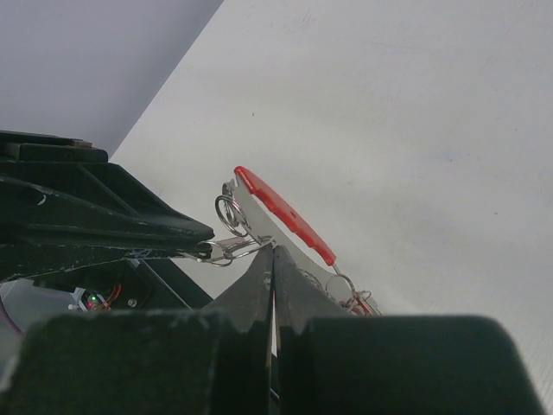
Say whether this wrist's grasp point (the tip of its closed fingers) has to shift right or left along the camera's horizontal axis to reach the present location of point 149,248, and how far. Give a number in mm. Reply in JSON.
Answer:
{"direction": "left", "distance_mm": 60}

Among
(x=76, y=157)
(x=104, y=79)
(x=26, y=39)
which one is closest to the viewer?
(x=76, y=157)

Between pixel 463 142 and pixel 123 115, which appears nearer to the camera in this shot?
pixel 463 142

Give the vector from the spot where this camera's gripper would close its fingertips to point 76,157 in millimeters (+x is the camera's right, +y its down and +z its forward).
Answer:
(-106, -46, 29)

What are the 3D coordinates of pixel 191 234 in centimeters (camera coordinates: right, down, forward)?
(-4.3, 1.1, 16.9)

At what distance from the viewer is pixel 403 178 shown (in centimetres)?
40.2

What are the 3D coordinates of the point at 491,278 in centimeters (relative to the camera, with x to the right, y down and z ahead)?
(20.6, 6.4, 32.2)

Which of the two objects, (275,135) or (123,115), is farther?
(123,115)

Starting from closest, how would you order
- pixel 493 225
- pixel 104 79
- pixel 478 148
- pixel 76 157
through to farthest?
pixel 76 157 → pixel 493 225 → pixel 478 148 → pixel 104 79

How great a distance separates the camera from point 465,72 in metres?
0.42

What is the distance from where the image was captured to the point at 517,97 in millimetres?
376

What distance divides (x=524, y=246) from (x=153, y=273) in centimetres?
48.7

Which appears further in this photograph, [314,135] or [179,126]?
[179,126]

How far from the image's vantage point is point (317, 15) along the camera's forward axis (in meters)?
0.59

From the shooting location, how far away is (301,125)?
50.8 cm

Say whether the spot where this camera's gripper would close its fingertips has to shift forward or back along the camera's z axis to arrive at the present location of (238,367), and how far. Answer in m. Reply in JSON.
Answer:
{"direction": "back", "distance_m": 0.100}

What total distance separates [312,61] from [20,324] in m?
0.72

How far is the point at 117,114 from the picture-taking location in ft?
2.54

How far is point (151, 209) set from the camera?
177mm

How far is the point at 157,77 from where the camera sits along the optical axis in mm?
807

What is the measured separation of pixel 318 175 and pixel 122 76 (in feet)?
1.83

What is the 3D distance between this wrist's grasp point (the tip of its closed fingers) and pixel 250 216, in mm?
24

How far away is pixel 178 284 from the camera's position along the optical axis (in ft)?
1.65

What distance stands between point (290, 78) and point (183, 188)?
25.8cm

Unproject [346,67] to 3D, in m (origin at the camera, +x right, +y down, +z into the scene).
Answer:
(0.106, -0.219, 0.511)

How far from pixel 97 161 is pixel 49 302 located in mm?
579

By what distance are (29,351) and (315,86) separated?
54.2 cm
